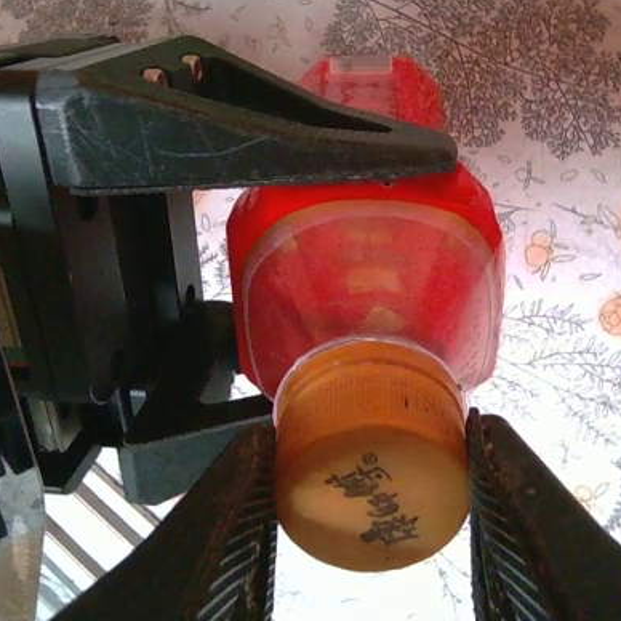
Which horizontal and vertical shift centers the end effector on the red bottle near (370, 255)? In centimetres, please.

right: 0.1 centimetres; up: 1.7 centimetres

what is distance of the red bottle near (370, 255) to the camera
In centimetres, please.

11.6 centimetres

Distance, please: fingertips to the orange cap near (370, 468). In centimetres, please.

0.8 centimetres

